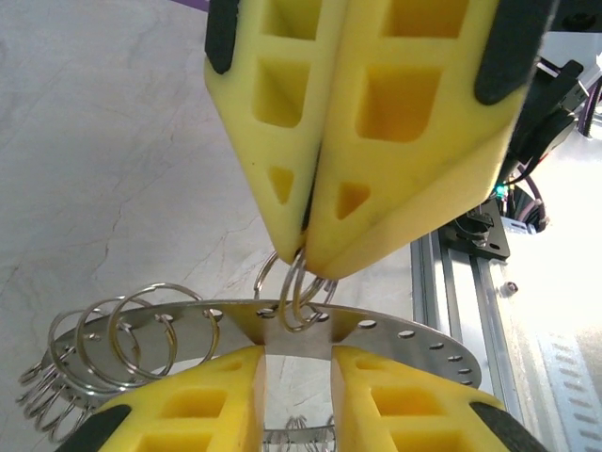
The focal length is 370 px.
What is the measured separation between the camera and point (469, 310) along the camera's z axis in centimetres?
30.9

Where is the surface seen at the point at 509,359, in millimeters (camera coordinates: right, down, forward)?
(167, 103, 286)

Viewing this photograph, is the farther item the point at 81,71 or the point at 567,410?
the point at 81,71

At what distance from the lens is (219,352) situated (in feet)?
0.337

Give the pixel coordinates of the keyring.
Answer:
(298, 286)

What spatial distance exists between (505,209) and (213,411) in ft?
1.446

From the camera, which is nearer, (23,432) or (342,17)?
(342,17)

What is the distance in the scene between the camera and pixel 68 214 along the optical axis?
27.4 centimetres

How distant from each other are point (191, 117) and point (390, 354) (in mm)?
347

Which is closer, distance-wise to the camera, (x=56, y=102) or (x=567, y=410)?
(x=567, y=410)

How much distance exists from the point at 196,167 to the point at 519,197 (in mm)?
371

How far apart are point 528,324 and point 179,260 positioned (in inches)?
11.58

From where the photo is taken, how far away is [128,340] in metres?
0.097

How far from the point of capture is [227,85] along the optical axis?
0.206 ft

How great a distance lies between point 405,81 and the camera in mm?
51

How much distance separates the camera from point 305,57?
0.183 ft

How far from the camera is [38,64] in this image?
1.241 ft

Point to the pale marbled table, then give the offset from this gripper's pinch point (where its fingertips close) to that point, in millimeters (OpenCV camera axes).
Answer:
(113, 169), offset (-156, -84, 220)

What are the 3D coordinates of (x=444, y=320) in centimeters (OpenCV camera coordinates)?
(12.0, 7.5, 29.7)
